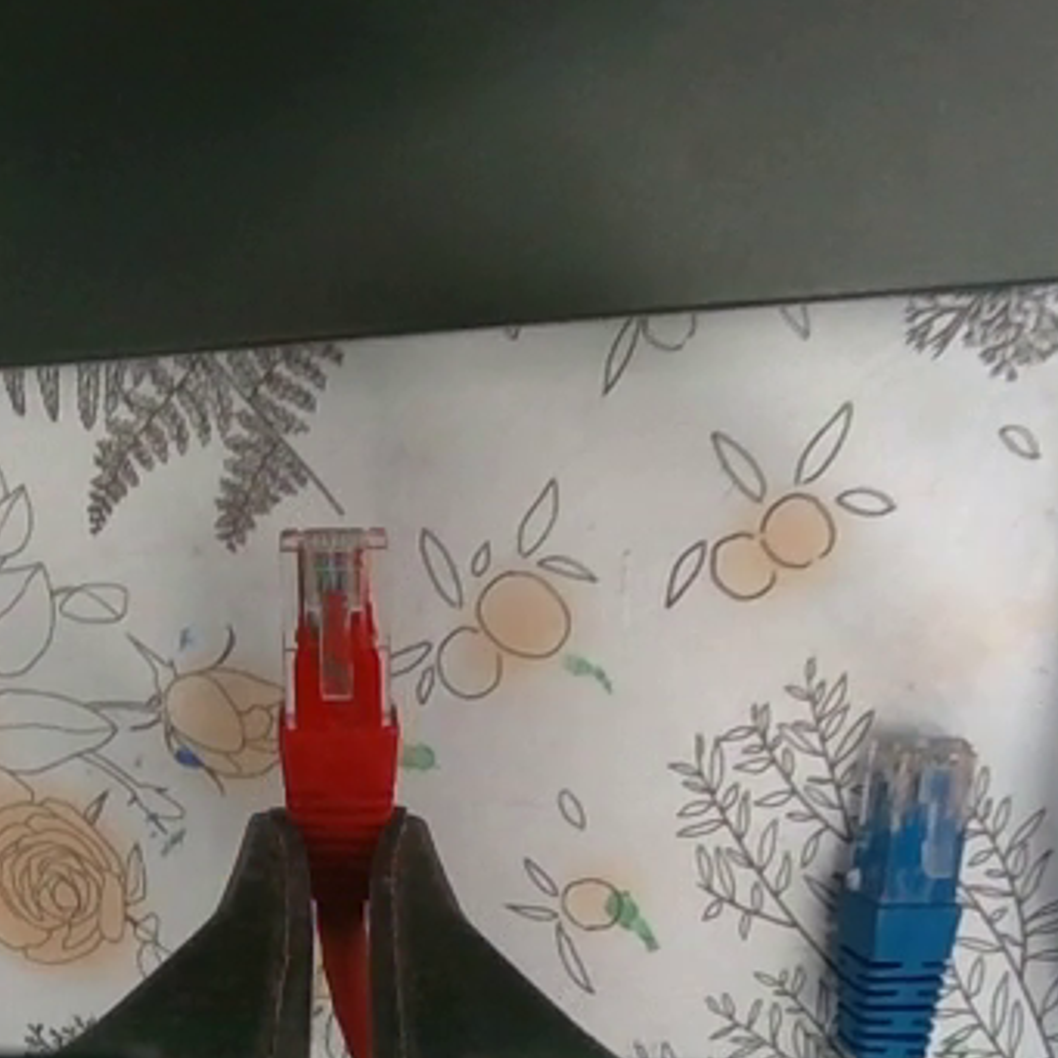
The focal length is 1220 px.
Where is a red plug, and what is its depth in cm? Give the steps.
Location: (342, 736)
Opposite edges: (286, 805), (392, 805)
Apparent size = 392 − 286 = 106 px
Real size ≈ 1.2 cm
Depth = focal length × real size / apparent size = 1220 × 1.2 / 106 = 13.8 cm
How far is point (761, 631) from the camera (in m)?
0.161
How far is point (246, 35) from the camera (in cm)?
12.6
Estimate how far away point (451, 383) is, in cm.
15.7
